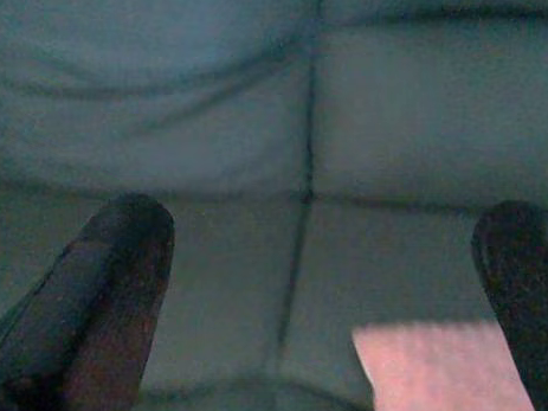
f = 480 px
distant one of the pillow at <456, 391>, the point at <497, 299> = The pillow at <456, 391>.
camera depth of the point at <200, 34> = 59.4 cm.
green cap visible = 0.
